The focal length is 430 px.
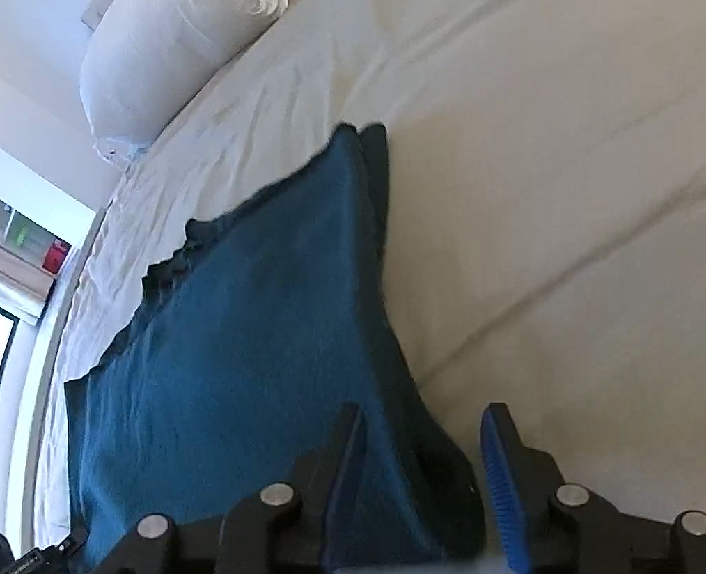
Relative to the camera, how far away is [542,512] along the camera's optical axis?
67 millimetres

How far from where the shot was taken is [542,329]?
0.141 m

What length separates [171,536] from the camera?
2.63 inches

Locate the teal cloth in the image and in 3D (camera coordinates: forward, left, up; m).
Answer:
(252, 336), at (0.233, 0.057, -0.027)

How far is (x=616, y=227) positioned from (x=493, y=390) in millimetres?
77

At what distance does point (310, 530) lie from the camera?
0.232ft

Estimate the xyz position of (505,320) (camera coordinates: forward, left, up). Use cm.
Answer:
(15.4, -5.7, -1.3)

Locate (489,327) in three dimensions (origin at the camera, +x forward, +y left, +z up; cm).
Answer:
(15.7, -5.2, -1.6)

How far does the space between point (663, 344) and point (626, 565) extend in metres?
0.086

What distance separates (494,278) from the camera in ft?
0.544

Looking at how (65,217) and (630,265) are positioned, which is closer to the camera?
(630,265)

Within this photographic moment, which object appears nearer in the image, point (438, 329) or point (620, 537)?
point (620, 537)

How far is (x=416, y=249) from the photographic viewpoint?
206mm

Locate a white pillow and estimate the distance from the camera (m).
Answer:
[167, 29], 0.957 m

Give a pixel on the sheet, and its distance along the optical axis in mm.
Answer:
(661, 168), 132 mm

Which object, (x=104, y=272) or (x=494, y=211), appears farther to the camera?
(x=104, y=272)

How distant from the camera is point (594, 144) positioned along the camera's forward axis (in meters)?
0.161

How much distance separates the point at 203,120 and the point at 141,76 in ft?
1.573

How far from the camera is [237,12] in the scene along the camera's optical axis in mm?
958

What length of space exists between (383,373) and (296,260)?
3.98 inches
